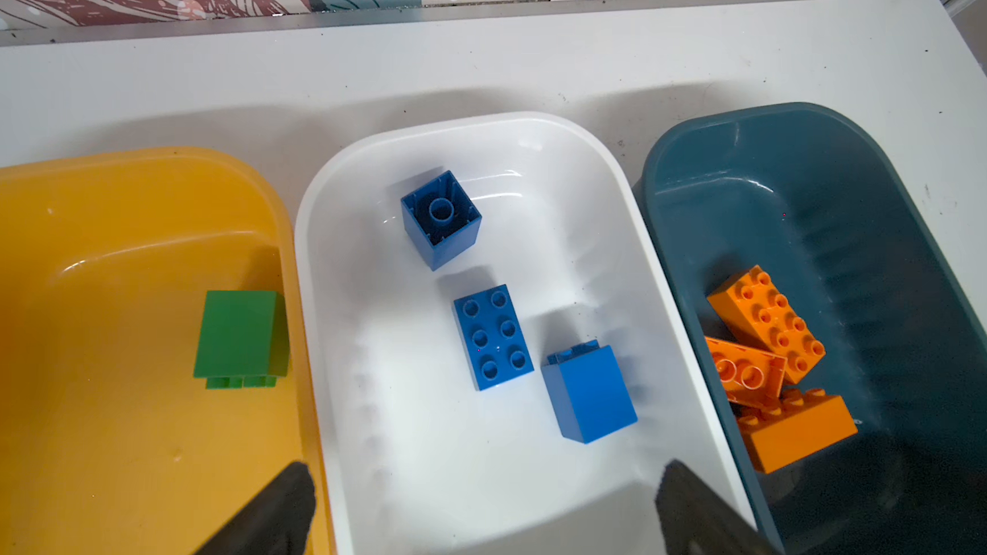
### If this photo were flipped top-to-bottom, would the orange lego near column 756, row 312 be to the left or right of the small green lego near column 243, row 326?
Right

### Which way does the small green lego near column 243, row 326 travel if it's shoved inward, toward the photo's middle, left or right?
Right

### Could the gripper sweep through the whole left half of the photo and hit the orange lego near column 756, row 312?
No

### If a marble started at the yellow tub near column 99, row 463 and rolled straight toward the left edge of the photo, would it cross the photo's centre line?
No

